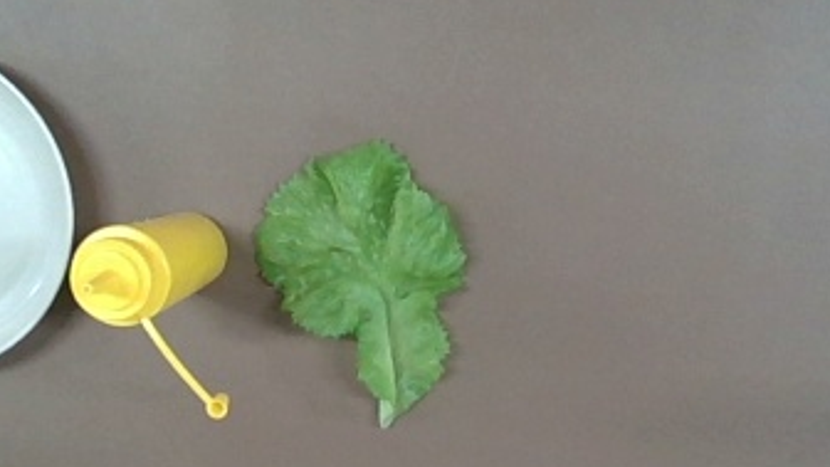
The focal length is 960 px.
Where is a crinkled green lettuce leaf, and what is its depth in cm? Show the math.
Pixel: (366, 258)
Opposite edges: (294, 176), (448, 356)
Apparent size = sqrt((448 - 294)^2 + (356 - 176)^2) = 237 px
True size ≈ 14.2 cm
Depth = focal length * true size / apparent size = 960 * 14.2 / 237 = 57.5 cm
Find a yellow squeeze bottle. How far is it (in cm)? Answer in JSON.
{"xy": [144, 275], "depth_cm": 43.6}
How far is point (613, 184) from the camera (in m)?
0.57
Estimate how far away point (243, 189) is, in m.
0.58
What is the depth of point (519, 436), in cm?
60.3
